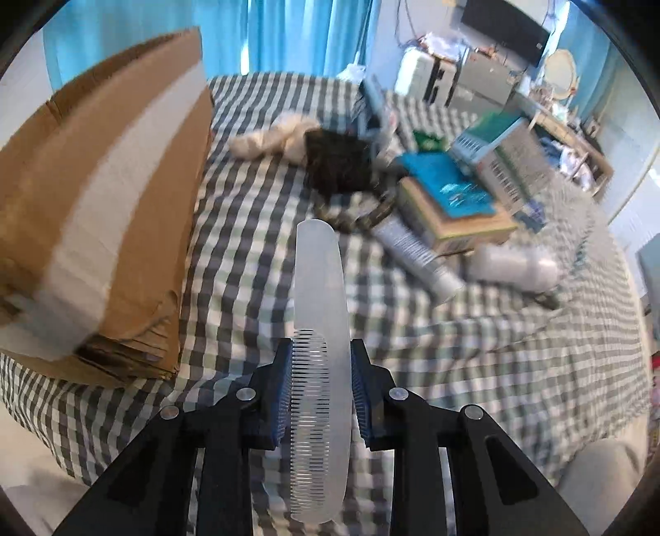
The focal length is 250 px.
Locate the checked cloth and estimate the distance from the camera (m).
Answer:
(256, 248), 0.180 m

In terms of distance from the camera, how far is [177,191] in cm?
13.2

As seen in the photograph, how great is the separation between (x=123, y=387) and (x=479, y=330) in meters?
0.25

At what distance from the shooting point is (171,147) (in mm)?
115

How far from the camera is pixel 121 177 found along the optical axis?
70mm

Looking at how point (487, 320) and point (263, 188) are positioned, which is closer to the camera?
point (487, 320)

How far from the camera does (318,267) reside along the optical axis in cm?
13.5

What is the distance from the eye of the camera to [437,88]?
106.8 centimetres

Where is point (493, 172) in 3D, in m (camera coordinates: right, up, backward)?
(0.161, 0.102, -0.179)

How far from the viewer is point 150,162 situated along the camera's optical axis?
9.2 centimetres

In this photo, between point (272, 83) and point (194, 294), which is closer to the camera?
point (194, 294)

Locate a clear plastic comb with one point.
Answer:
(318, 289)

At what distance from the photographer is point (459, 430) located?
0.06 meters

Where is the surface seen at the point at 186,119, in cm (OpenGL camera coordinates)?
(-9.5, 11.5, -13.3)

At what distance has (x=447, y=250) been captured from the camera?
0.19 m

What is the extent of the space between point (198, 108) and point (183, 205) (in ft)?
0.31

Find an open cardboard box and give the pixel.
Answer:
(103, 215)

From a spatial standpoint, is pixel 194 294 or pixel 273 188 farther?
pixel 273 188

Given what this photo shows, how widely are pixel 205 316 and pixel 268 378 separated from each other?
8.5cm

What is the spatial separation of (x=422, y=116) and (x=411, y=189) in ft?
0.71
